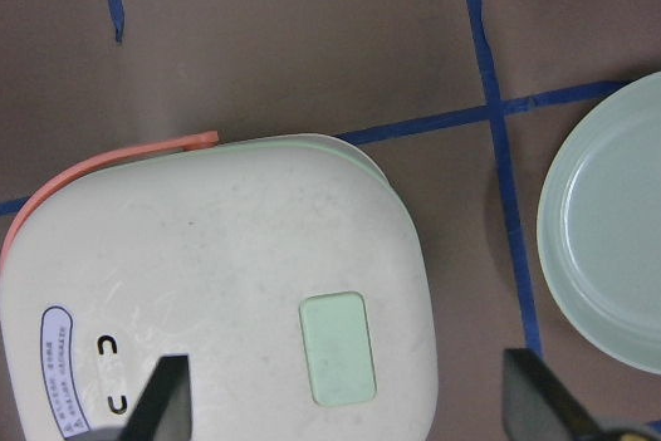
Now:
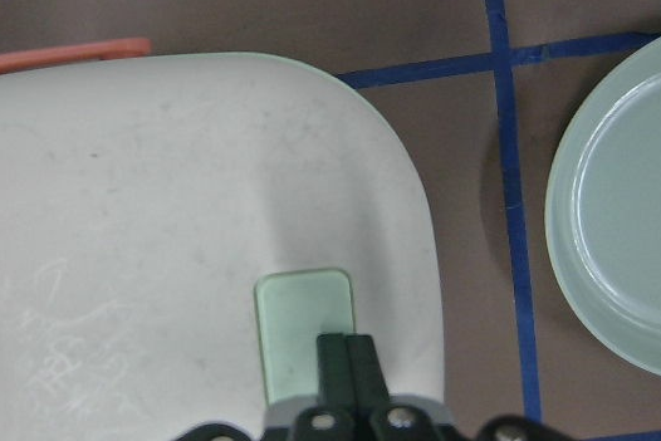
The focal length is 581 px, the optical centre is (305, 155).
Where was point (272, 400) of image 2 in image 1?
[314, 383]
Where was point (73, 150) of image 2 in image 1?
[176, 220]
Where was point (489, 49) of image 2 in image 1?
[484, 103]
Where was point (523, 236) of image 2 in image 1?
[524, 256]
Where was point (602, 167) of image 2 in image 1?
[585, 196]
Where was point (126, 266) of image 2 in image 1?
[213, 296]
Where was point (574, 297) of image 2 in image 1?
[569, 305]
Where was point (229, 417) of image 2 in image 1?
[285, 396]
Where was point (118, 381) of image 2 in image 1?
[211, 373]
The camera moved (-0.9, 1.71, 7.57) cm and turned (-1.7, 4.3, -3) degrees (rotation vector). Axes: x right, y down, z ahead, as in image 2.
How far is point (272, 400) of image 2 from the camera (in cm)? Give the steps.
Match in image 1: (314, 383)
Lens distortion: small
With the camera's turn undone = (314, 383) rotated by (1.7, -4.3, 3) degrees = (259, 363)
Shift in y = 363 - 400 = -37 px
Pixels from centre = 363 - 155 = 208 px
Depth = (focal length * move down - pixels from centre * move ahead) / shift = (581 * 1.71 - 208 * 7.57) / (-37) = (993.51 - 1574.56) / (-37) = -581.05 / (-37) = 15.7 cm
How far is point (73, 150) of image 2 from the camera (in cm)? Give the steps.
Match in image 1: (176, 220)
Lens distortion: small
With the camera's turn undone = (176, 220) rotated by (1.7, -4.3, 3) degrees = (127, 196)
Shift in x = 127 - 73 = 54 px
Pixels from centre = 127 - 305 = -178 px
Depth = (focal length * move right - pixels from centre * move ahead) / shift = (581 * (-0.9) - (-178) * 7.57) / 54 = (-522.9 - (-1347.46)) / 54 = 824.56 / 54 = 15.3 cm
